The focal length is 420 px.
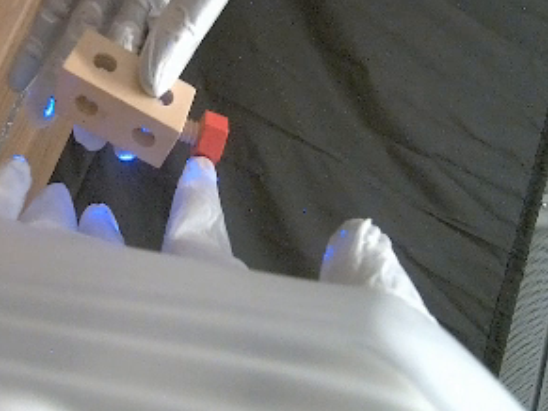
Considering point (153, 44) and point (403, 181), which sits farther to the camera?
point (403, 181)

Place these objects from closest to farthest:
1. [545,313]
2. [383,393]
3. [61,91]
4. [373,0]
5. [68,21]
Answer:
[383,393] < [61,91] < [68,21] < [373,0] < [545,313]

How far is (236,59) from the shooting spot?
2.490 ft

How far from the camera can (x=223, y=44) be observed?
29.64 inches

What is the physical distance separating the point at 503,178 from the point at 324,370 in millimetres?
942

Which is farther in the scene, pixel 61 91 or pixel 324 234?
pixel 324 234

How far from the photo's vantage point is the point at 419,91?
0.88 m

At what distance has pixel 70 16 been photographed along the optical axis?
0.23 metres

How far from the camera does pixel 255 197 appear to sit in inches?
29.46

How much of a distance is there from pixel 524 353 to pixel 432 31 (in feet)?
3.63

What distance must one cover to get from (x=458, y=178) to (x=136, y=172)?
0.59 m

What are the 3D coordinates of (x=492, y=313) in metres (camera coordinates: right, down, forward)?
(0.354, 0.167, 0.883)

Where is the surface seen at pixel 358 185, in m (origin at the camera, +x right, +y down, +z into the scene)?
(0.137, -0.036, 0.819)

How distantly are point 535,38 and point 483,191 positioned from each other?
31.3cm

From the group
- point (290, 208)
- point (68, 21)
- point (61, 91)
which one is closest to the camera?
point (61, 91)

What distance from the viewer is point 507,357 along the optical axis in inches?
64.52

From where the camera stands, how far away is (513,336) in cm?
165.1

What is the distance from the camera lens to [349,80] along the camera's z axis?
32.81 inches

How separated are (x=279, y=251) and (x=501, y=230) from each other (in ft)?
1.36

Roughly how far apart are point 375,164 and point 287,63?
233 mm

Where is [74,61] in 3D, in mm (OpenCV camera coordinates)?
(-93, -63, 176)

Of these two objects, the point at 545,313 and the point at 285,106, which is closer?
the point at 285,106

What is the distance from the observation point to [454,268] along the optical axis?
2.849ft
